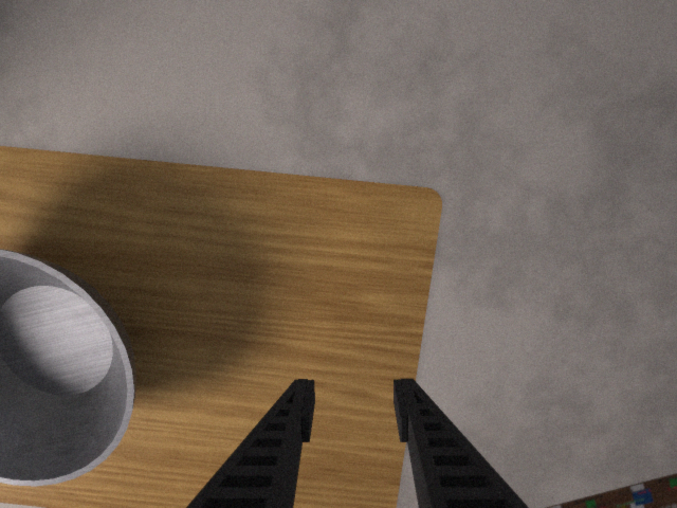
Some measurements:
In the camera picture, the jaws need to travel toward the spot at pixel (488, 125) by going up.
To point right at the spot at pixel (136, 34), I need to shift 3.7 inches left and 5.0 inches up.
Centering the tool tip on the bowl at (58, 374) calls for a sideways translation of 6.0 inches left.
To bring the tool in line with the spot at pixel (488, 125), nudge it right.
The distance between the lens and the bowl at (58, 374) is 8.9 inches.
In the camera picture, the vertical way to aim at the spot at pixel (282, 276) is up.
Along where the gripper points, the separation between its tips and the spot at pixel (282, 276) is 2.7 inches.
